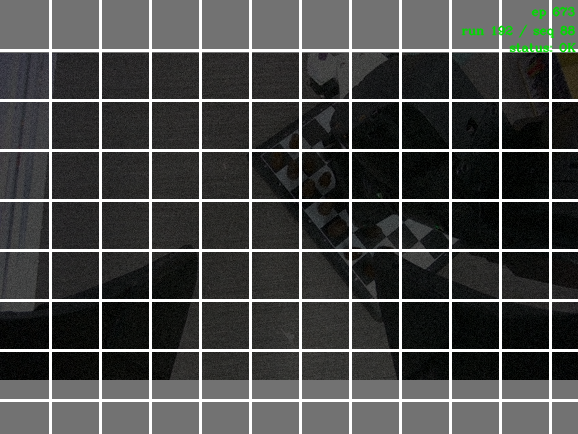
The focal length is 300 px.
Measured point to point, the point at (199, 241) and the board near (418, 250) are 289 mm apart.
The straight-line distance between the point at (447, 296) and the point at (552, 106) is 508 mm.
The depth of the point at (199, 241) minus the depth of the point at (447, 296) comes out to 309 mm.
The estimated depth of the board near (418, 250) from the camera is 387 mm.
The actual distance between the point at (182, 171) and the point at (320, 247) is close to 216 mm.
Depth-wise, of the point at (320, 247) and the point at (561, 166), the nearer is the point at (561, 166).
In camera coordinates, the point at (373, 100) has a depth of 155 mm.
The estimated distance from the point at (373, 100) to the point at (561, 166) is 90 mm.
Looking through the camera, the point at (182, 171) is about 408 mm away.
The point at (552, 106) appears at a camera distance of 419 mm.
